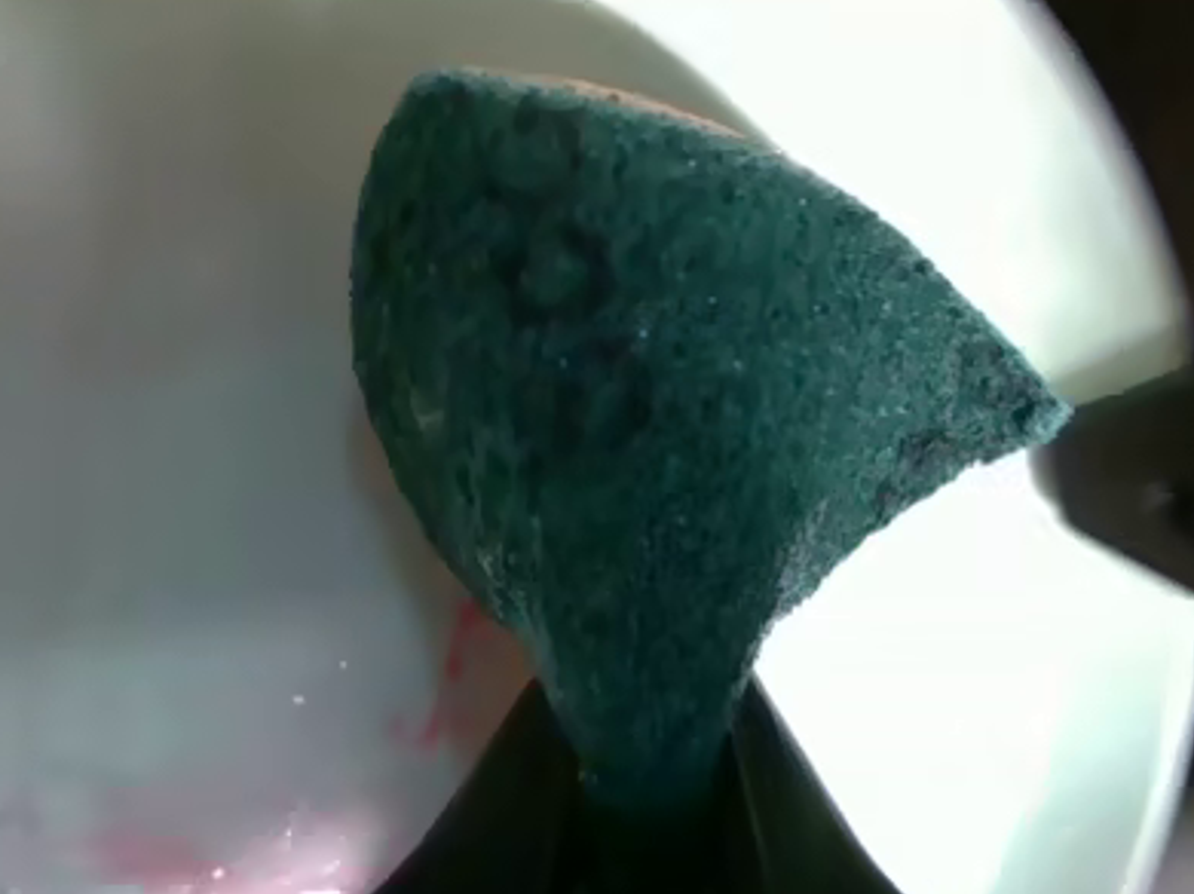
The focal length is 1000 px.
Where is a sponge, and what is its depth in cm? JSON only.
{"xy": [635, 390], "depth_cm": 7.7}
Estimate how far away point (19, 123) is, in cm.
9.5
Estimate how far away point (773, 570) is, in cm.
7.8
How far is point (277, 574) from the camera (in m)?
0.106
